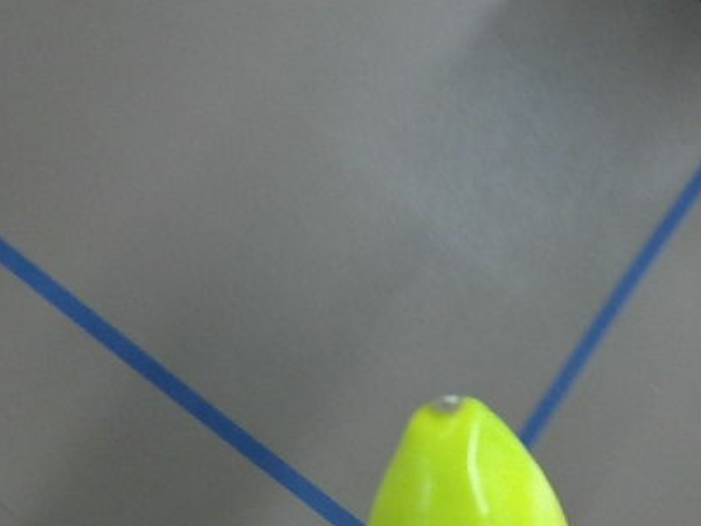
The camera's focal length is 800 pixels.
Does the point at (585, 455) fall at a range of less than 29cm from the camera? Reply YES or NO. NO.
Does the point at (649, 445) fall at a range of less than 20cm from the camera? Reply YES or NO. NO.
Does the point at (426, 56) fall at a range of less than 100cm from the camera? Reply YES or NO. YES.
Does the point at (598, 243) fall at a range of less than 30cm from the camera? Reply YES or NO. NO.
